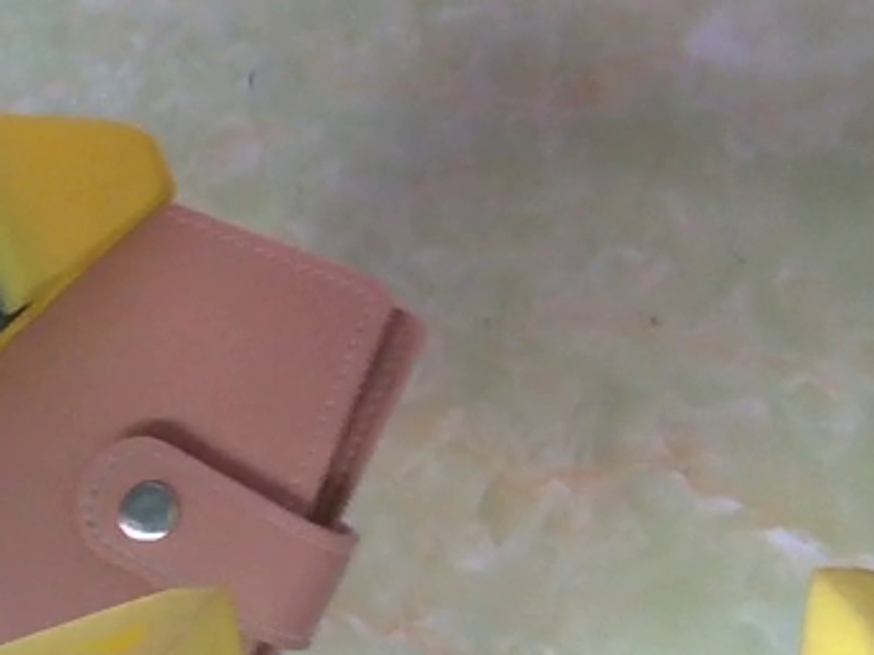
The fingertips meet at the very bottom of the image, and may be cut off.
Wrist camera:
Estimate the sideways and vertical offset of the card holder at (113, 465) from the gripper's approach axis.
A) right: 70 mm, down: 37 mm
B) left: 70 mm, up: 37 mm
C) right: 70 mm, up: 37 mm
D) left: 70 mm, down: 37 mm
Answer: D) left: 70 mm, down: 37 mm
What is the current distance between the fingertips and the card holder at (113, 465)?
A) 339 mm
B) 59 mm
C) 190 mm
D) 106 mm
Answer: D) 106 mm
